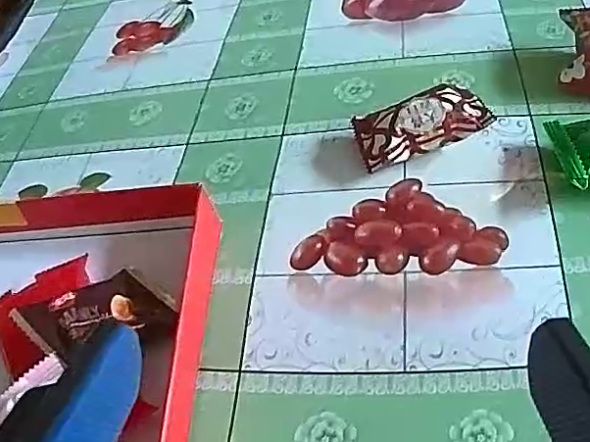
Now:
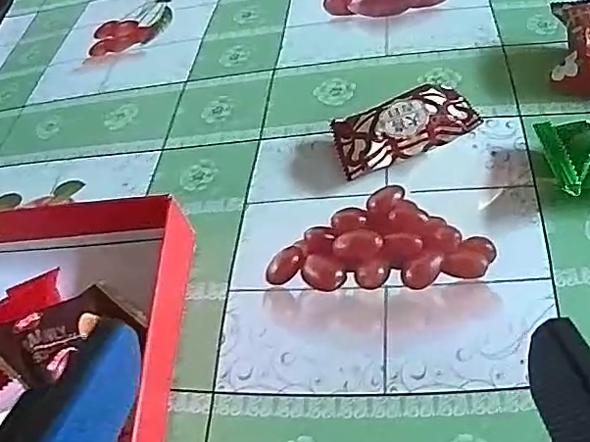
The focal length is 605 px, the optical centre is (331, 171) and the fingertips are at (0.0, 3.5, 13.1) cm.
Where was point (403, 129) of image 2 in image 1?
[421, 125]
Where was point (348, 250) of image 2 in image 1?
[369, 238]
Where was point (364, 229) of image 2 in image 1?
[383, 219]
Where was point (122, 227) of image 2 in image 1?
[149, 216]
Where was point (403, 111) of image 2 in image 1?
[421, 108]
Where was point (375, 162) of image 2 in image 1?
[394, 156]
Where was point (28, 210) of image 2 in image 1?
[55, 199]
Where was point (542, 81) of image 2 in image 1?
[551, 83]
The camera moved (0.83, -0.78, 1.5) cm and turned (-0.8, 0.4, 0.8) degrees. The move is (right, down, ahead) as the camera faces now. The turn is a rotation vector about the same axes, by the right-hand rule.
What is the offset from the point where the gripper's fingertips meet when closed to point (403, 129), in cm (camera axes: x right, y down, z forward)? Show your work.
Same point in image 1: (421, 125)
Lens distortion: small
Without the rotation = (421, 125) rotated by (0.8, -0.4, -0.8) degrees = (416, 115)
Disparity in y = 115 − 129 = -14 px
Pixels from centre = 115 − 171 = -56 px
Depth = (focal length × move down − pixels from centre × move ahead) / disparity = (605 × (-0.78) − (-56) × 1.5) / (-14) = (-471.9 − (-84)) / (-14) = -387.9 / (-14) = 27.7 cm
Right of the camera = (x − centre x) × depth / focal length = (403 − 331) × 27.7 / 605 = 3.3 cm
Down from the camera = (y − centre y) × depth / focal length = (129 − 171) × 27.7 / 605 = -1.9 cm
Offset = (right, down, depth) − fingertips = (3.3, -1.9, 27.7) − (0.0, 3.5, 13.1) = (3.3, -5.4, 14.6) cm
Between the fingers? no
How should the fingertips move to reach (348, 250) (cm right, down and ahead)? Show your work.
Same point in image 1: (369, 238)
Lens distortion: small
Without the rotation = (369, 238) rotated by (0.8, -0.4, -0.8) degrees = (366, 229)
Disparity in y = 229 − 250 = -21 px
Pixels from centre = 229 − 171 = 58 px
Depth = (focal length × move down − pixels from centre × move ahead) / disparity = (605 × (-0.78) − 58 × 1.5) / (-21) = (-471.9 − 87) / (-21) = -558.9 / (-21) = 26.6 cm
Right of the camera = (x − centre x) × depth / focal length = (348 − 331) × 26.6 / 605 = 0.7 cm
Down from the camera = (y − centre y) × depth / focal length = (250 − 171) × 26.6 / 605 = 3.5 cm
Offset = (right, down, depth) − fingertips = (0.7, 3.5, 26.6) − (0.0, 3.5, 13.1) = (0.7, 0.0, 13.5) cm
Between the fingers? no
